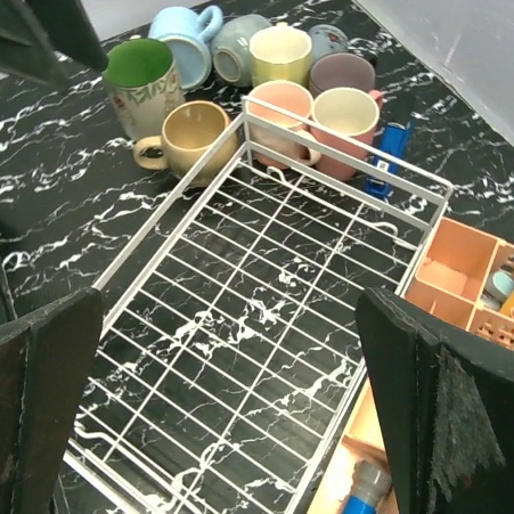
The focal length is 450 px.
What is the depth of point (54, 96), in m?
0.741
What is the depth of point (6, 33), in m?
0.287
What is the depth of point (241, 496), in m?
0.440
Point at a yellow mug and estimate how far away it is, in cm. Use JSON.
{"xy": [280, 49], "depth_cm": 60.1}
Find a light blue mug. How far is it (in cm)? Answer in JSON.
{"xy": [187, 30], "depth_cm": 65.4}
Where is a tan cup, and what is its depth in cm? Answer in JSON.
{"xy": [194, 125], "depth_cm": 60.4}
